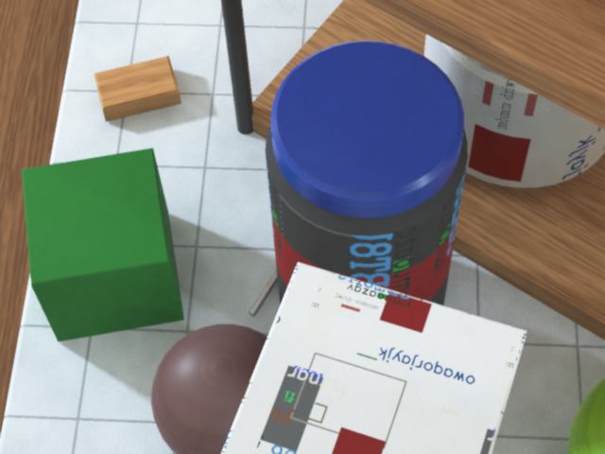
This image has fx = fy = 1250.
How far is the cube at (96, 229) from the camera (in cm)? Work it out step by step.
Physical span ≈ 7.4 cm
Endpoints: (85, 159), (113, 331)
Apparent span = √((113 - 85)² + (331 - 159)²) = 174 px
Depth = focal length × physical span / apparent span = 1250 × 7.4 / 174 = 53.2 cm
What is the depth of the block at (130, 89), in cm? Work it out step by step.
Physical span ≈ 3.6 cm
Endpoints: (99, 97), (175, 79)
Apparent span = √((175 - 99)² + (97 - 79)²) = 78 px
Depth = focal length × physical span / apparent span = 1250 × 3.6 / 78 = 57.7 cm
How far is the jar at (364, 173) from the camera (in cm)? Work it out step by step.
Physical span ≈ 6.6 cm
Endpoints: (267, 173), (464, 173)
Apparent span = 464 - 267 = 197 px
Depth = focal length × physical span / apparent span = 1250 × 6.6 / 197 = 41.9 cm
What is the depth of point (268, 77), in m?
0.593
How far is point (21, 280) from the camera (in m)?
1.236
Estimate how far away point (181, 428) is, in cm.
46.0
